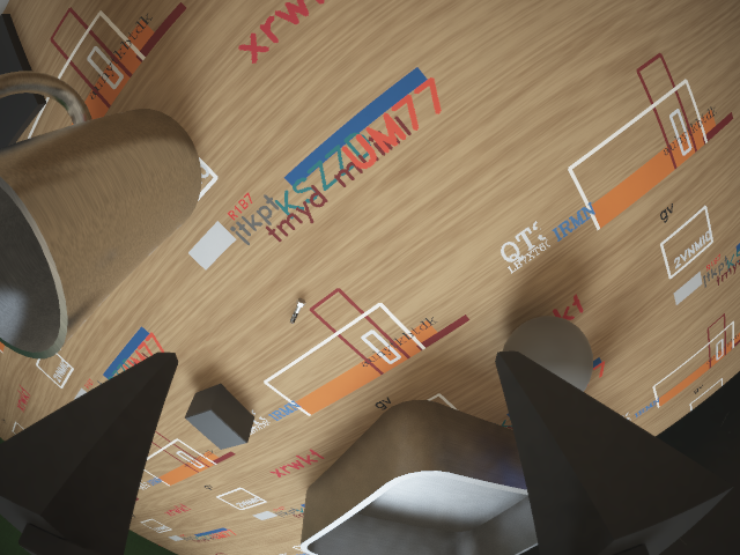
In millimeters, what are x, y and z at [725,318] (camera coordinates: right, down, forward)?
(312, 36, 228)

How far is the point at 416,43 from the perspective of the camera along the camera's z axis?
0.148 metres

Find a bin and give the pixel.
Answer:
(427, 500)

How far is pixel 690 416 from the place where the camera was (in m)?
0.384

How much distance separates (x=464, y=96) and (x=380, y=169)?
0.176ft

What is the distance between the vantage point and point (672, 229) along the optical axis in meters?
0.190

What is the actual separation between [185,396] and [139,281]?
101 mm

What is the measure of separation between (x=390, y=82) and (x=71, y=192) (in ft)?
0.448

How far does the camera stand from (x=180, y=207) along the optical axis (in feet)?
0.528

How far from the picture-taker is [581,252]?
7.83 inches

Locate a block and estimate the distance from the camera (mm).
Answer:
(220, 417), 230 mm

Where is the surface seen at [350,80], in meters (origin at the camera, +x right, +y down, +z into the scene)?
(-0.009, -0.090, 0.156)

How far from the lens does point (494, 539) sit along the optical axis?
1.101 feet

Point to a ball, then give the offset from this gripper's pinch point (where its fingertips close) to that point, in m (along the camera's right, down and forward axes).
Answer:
(555, 348), offset (0.107, 0.014, 0.076)

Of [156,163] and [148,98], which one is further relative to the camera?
[148,98]

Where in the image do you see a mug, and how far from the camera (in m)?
(83, 211), 0.091 m

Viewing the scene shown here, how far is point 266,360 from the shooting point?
0.775 feet

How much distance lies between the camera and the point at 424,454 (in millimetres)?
213

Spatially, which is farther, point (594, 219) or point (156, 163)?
point (594, 219)

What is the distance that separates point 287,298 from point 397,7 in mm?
163

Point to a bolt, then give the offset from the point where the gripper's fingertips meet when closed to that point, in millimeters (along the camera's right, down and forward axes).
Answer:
[297, 309], offset (-30, -5, 110)

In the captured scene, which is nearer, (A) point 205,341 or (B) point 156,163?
(B) point 156,163
